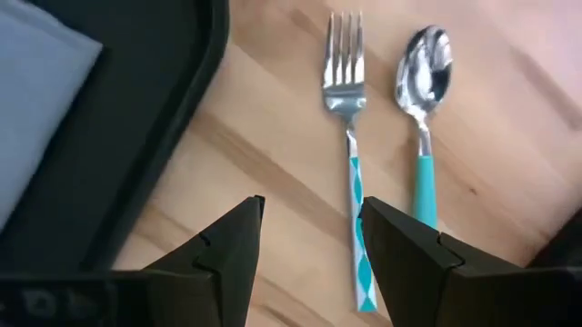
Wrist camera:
Operator: Depth to the fork, please. No need to be exact.
Robot: 20 cm
Operator: Give the along-axis distance from the fingertip plane to the teal-handled spoon. No need to be exact.
Robot: 10 cm
Operator: How far to the left or right of where the gripper is pointing is the thin teal-and-white utensil handle near x=366, y=302? No need to be exact.
Robot: right by 5 cm
Operator: What's the left-right separation from the fingertips to the teal-handled spoon? No need to be exact.
Robot: right by 8 cm
Operator: Forward distance along the approach axis, fingertips to the thin teal-and-white utensil handle near x=366, y=302? No need to be exact.
Robot: 8 cm
